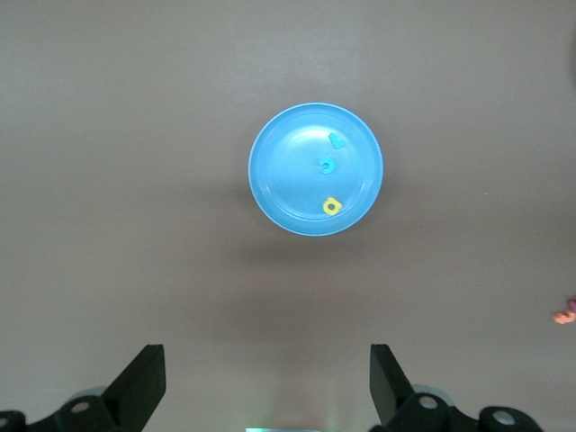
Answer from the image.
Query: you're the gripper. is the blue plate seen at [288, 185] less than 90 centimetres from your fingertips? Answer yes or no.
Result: yes
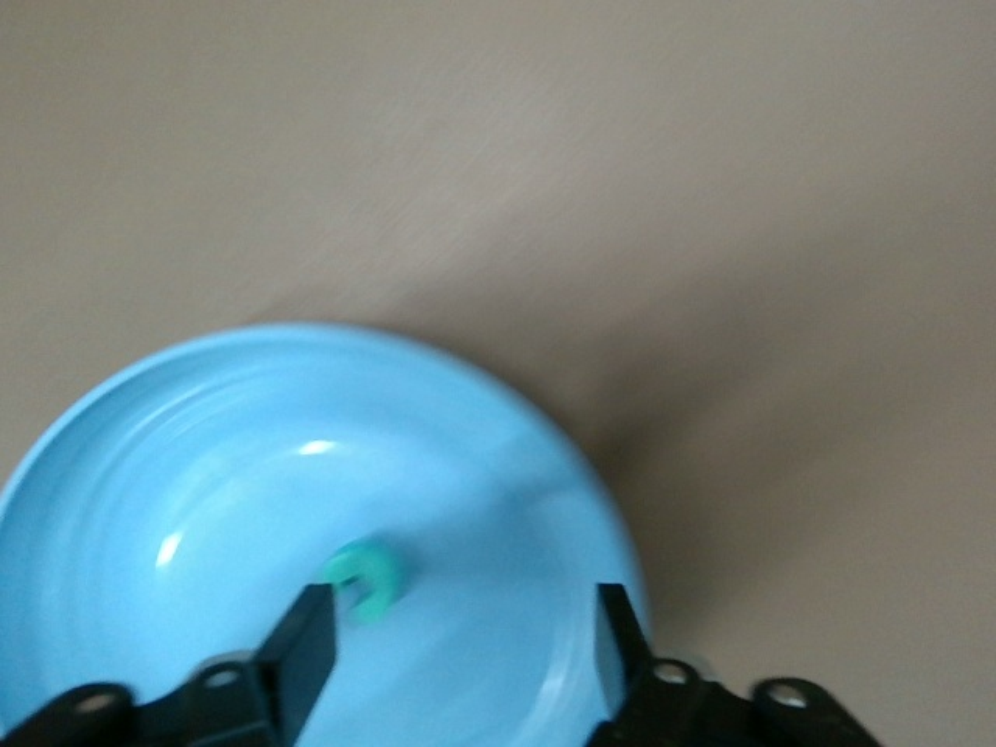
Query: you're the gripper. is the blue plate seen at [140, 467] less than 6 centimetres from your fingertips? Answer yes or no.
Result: no
